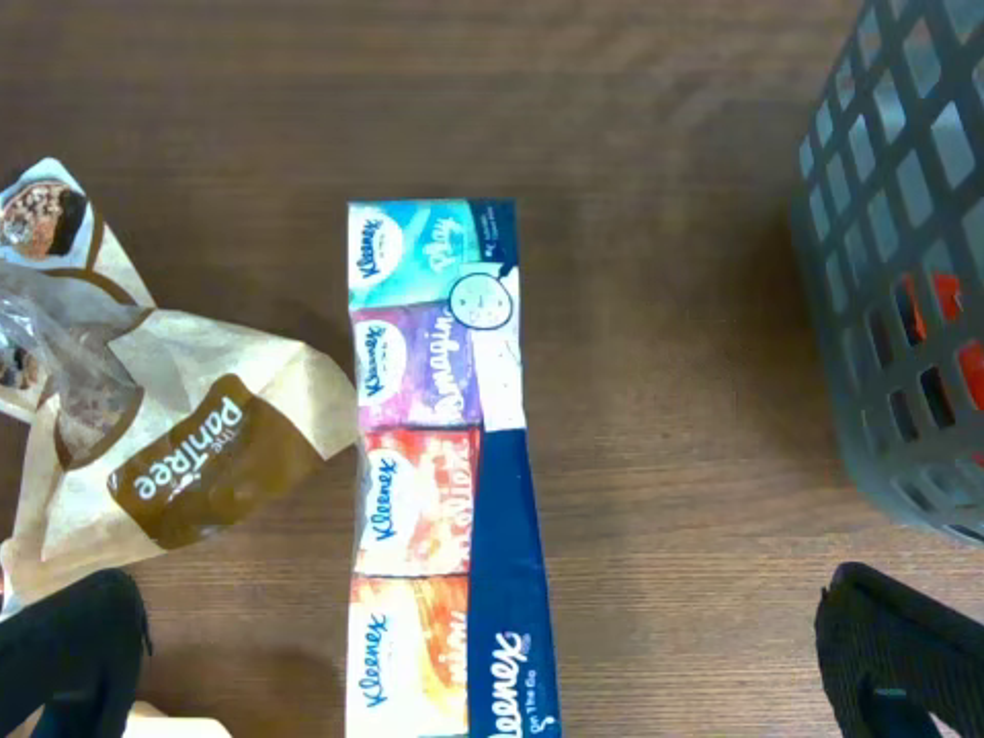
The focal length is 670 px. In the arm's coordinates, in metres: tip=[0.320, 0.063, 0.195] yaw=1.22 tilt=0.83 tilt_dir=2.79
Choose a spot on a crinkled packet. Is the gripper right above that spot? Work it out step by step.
Crinkled packet: pixel (452, 648)
Where the gripper would land: (493, 622)
Gap right in the picture ≈ -0.014 m
Gap up in the picture ≈ -0.008 m
Picture right, in the arm's axes = (cos(yaw), sin(yaw)) = (cos(1.22), sin(1.22)) = (0.344, 0.939)
Picture up, in the arm's axes = (-sin(yaw), cos(yaw)) = (-0.939, 0.344)
Move = gap right × picture right + gap up × picture up = -0.014 × (0.344, 0.939) + (-0.008) × (-0.939, 0.344) = (0.003, -0.016) m
Goal = tip + move = (0.320, 0.063) + (0.003, -0.016) = (0.323, 0.047) m
Length of the move = √(0.003² + (-0.016)²) = 0.016 m
Lined up (within 0.02 m)? 0.016 < 0.02, so yes
